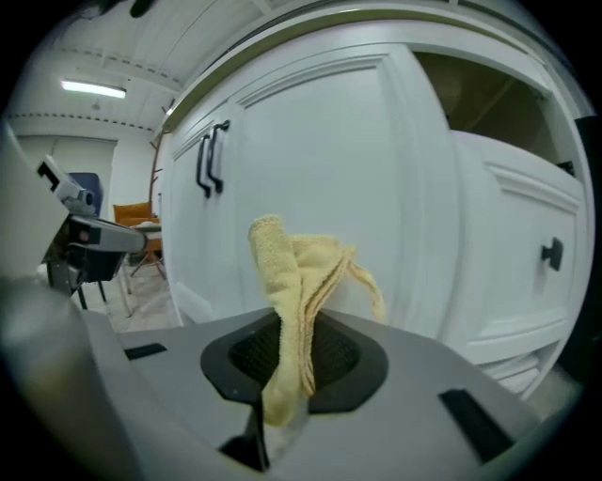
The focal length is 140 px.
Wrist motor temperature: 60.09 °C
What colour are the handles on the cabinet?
The handles are black.
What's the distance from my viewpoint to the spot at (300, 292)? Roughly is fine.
around 9 centimetres
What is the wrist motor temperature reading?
60.09 °C
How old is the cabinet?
Can't tell from the photo.
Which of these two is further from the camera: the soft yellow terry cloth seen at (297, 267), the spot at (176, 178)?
the spot at (176, 178)
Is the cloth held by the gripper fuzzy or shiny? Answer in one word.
Fuzzy
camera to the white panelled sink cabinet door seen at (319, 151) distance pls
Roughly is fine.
around 13 centimetres
